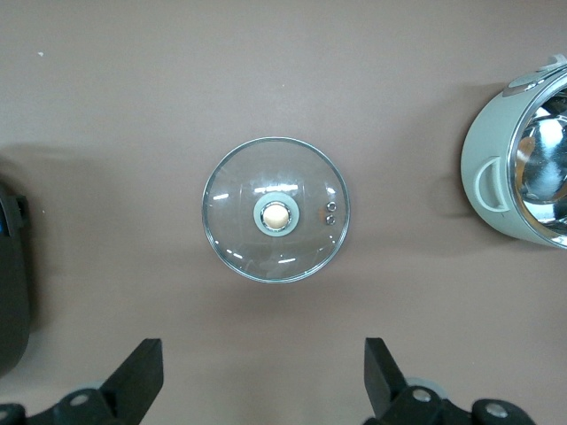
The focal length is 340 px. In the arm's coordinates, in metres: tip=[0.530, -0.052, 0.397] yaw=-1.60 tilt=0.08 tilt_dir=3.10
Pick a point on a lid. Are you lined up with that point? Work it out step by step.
Lid: pixel (275, 209)
Where the gripper would land: (279, 216)
Gap right in the picture ≈ -0.005 m
Gap up in the picture ≈ 0.011 m
Picture right, in the arm's axes = (cos(yaw), sin(yaw)) = (cos(-1.60), sin(-1.60)) = (-0.029, -1.000)
Picture up, in the arm's axes = (-sin(yaw), cos(yaw)) = (1.000, -0.029)
Move = gap right × picture right + gap up × picture up = -0.005 × (-0.029, -1.000) + 0.011 × (1.000, -0.029) = (0.011, 0.005) m
New position = tip + move = (0.530, -0.052) + (0.011, 0.005) = (0.541, -0.047) m
Length of the move = √(0.011² + 0.005²) = 0.012 m
Lined up (within 0.02 m)? 0.012 < 0.02, so yes
